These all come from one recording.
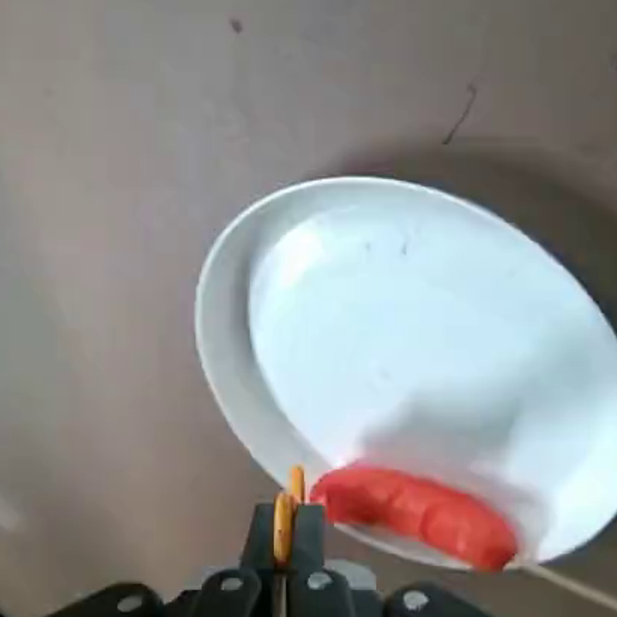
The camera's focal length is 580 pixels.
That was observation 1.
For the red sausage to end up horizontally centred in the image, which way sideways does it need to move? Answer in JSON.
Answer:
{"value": "left"}
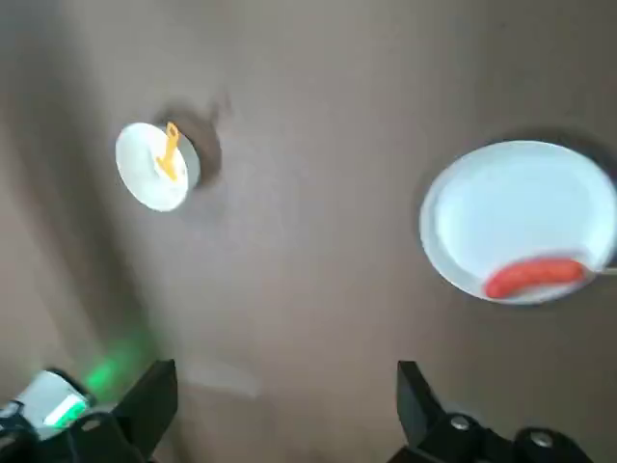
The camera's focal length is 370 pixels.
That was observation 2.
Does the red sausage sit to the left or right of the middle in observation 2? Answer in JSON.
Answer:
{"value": "right"}
